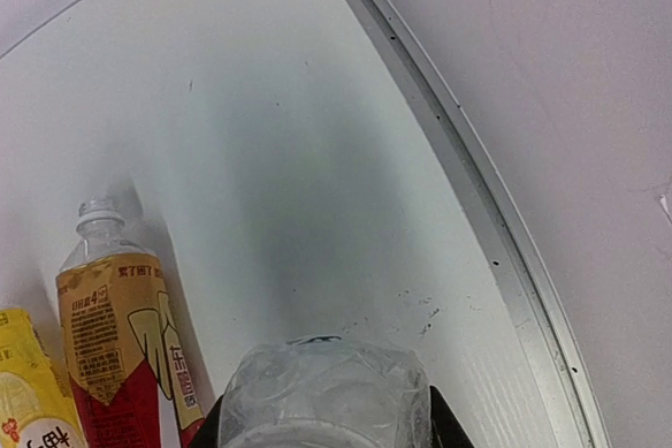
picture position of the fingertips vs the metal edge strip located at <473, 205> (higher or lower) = lower
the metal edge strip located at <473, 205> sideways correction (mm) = 95 to the right
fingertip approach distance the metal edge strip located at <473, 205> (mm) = 154
